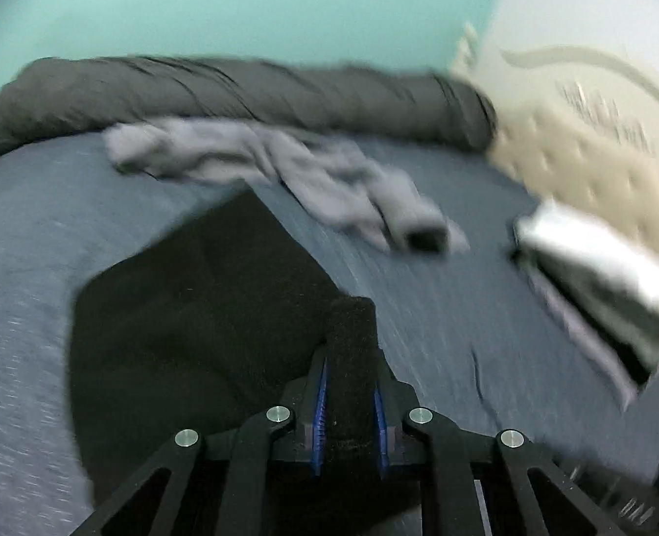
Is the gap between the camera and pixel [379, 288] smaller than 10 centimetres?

no

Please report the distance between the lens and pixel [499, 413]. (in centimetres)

24.7 centimetres from the camera.

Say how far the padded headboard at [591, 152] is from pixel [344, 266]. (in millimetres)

Just about 837 millimetres.

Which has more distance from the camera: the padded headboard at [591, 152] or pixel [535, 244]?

The padded headboard at [591, 152] is further away.

